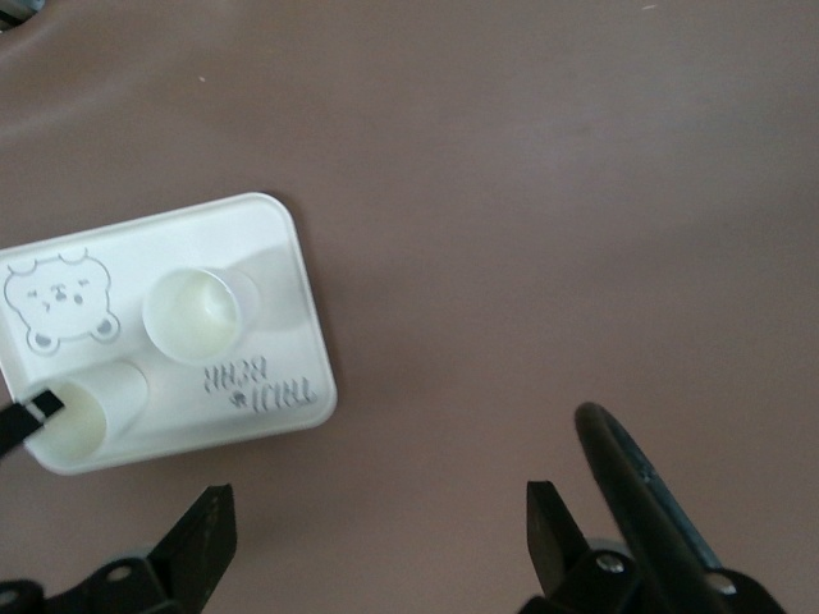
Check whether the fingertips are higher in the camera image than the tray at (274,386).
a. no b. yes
a. no
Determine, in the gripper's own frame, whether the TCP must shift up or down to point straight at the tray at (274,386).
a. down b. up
a. down
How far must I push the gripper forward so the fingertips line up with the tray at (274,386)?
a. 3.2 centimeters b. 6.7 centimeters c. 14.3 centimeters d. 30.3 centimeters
d. 30.3 centimeters
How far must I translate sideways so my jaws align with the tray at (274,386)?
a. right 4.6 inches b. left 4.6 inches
b. left 4.6 inches
